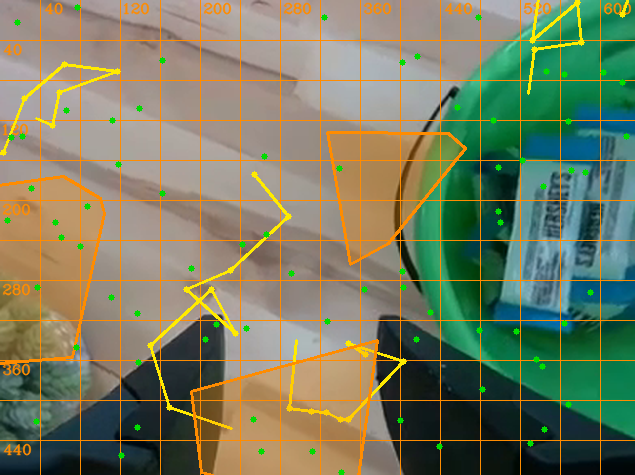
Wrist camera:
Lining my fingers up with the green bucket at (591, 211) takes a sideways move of 14 centimetres to the right.
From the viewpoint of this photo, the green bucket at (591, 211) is 25 centimetres away.
